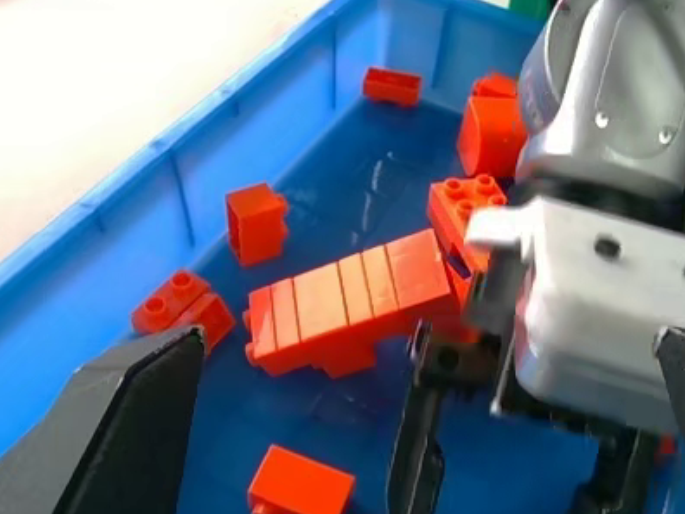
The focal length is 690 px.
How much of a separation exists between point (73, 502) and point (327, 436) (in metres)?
0.164

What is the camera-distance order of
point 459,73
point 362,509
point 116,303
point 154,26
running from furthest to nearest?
point 154,26
point 459,73
point 116,303
point 362,509

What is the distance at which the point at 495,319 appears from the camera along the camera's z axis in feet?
0.529

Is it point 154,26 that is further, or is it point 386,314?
point 154,26

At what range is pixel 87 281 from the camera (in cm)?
21.8

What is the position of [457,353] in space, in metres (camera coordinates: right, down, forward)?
(0.030, 0.025, 0.172)

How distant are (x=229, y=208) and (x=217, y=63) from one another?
0.460 feet

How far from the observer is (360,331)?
0.218 m

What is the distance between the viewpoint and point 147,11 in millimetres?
401

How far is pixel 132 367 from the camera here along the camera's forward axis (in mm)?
77

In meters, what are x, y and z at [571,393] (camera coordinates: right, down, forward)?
(0.042, 0.025, 0.121)

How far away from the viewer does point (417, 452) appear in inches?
6.87

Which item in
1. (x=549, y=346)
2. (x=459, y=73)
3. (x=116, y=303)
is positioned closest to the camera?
(x=549, y=346)

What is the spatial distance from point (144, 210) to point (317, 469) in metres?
0.104

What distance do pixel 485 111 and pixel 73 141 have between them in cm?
18.7

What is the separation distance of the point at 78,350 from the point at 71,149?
12.3cm

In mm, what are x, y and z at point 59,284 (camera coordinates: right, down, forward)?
(-86, 9, 209)

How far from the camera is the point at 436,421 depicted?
176 millimetres

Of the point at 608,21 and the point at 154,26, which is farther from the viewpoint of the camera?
the point at 154,26

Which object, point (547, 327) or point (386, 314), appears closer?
point (547, 327)

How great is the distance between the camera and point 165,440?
0.081 meters

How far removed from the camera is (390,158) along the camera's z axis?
32.0cm

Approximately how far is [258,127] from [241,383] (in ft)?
0.343
